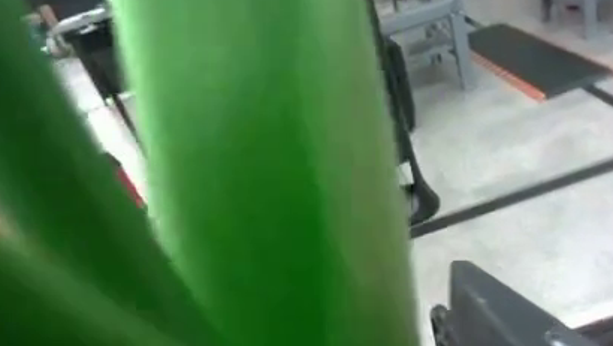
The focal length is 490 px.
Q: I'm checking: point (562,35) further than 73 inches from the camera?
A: yes
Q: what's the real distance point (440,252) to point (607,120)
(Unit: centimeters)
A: 111.4 centimeters
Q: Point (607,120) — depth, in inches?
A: 82.6 inches
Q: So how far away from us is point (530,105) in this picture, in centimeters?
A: 245.6 centimeters
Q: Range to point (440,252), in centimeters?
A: 175.4 centimeters
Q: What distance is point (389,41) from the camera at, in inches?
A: 103.1 inches
